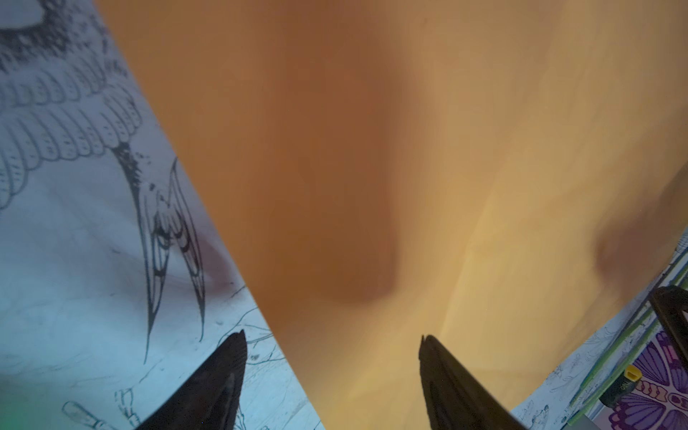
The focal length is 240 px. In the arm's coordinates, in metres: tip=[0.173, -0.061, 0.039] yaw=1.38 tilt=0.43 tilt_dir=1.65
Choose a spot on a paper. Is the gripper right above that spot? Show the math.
Paper: at (125, 294)
Spot straight below the gripper: (301, 293)
Offset right in the picture ≈ -0.068 m
Offset up in the picture ≈ 0.020 m
Picture right, in the arm's axes = (cos(yaw), sin(yaw)) = (cos(1.38), sin(1.38)) = (0.190, 0.982)
Picture up, in the arm's axes = (-sin(yaw), cos(yaw)) = (-0.982, 0.190)
Move = offset right * picture right + offset up * picture up = -0.068 * (0.190, 0.982) + 0.020 * (-0.982, 0.190) = (-0.033, -0.063) m
Target = tip + move = (0.173, -0.061) + (-0.033, -0.063) = (0.140, -0.124) m
Distance to move = sqrt((-0.033)^2 + (-0.063)^2) = 0.071 m
Lined up (within 0.02 m)? 0.071 >= 0.02, so no
